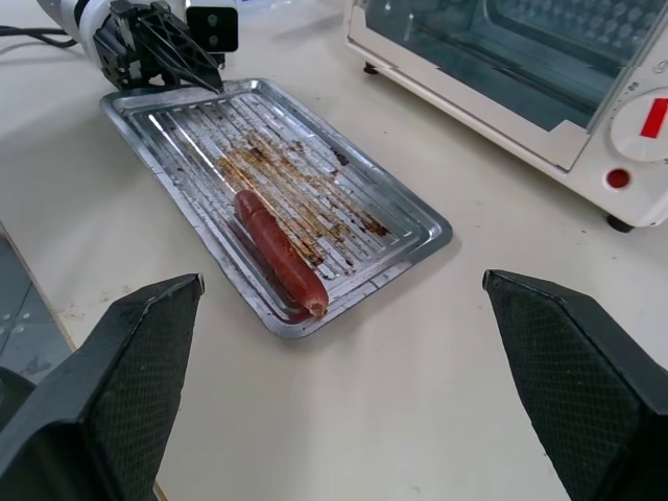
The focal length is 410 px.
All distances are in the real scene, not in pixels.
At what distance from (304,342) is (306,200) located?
0.108 m

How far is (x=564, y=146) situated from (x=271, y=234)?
9.04 inches

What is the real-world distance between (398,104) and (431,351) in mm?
276

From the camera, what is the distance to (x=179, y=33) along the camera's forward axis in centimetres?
28.8

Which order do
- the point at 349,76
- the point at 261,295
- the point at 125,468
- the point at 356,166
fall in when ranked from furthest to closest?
the point at 349,76
the point at 356,166
the point at 261,295
the point at 125,468

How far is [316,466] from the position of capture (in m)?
0.187

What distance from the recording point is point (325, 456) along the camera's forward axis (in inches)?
7.49

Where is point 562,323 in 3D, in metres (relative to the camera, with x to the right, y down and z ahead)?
(0.041, 0.013, 0.072)

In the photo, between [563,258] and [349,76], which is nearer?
[563,258]

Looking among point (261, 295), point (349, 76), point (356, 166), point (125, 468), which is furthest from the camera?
point (349, 76)

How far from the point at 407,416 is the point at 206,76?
24.6 centimetres

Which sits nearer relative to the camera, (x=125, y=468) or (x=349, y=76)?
(x=125, y=468)

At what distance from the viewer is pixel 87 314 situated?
0.221 metres

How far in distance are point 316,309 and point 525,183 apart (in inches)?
9.36

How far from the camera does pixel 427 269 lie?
10.99 inches

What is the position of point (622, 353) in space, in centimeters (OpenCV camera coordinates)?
(4.5, 1.6, 6.3)

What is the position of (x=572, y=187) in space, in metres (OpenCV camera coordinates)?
(0.186, -0.048, 0.312)

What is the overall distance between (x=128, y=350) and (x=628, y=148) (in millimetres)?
325

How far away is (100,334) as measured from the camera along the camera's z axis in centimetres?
6.8

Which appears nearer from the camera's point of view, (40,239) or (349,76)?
(40,239)

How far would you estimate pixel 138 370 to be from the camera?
0.221 feet

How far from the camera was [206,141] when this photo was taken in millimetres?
323

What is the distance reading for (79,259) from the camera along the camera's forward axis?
0.804 ft
